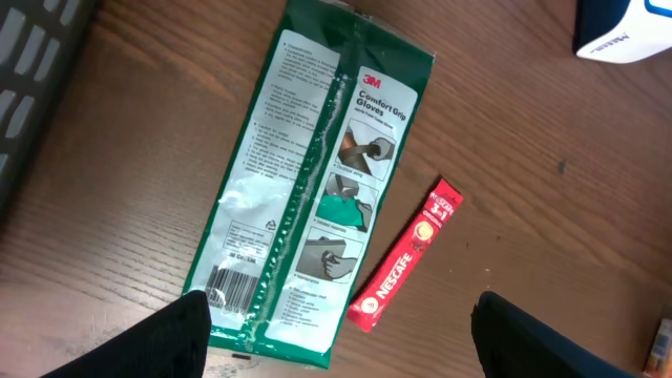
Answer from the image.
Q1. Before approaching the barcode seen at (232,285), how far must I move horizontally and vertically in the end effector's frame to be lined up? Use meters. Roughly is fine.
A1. 0.08 m left, then 0.11 m down

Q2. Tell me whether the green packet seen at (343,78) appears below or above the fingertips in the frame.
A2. above

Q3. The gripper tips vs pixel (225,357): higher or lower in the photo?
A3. higher

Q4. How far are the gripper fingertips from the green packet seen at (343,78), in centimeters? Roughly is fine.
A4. 23 cm

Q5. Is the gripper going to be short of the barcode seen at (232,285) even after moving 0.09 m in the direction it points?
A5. yes

